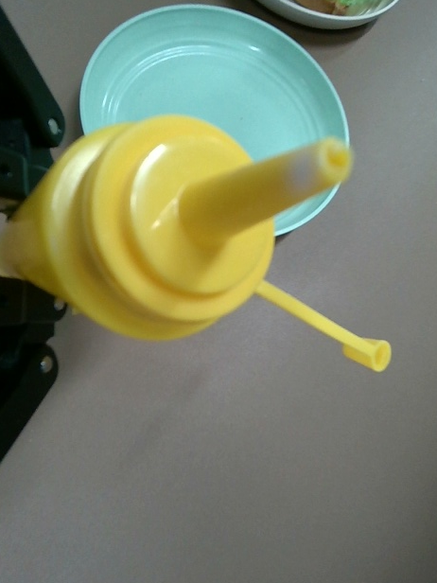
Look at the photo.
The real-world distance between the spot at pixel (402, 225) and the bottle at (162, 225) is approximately 298 mm.
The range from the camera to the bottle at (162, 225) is 66 mm.
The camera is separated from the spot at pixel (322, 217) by 293 mm.
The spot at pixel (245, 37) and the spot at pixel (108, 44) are 112 mm apart.
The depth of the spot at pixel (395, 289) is 292 mm.
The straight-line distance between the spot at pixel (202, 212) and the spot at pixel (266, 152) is 249 mm.
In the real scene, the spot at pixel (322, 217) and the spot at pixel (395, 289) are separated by 83 mm, point to point.
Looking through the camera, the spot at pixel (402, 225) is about 309 mm away.
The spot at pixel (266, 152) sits 289 mm from the camera.
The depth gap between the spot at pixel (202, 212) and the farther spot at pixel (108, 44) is 196 mm.
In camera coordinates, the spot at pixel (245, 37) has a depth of 296 mm.
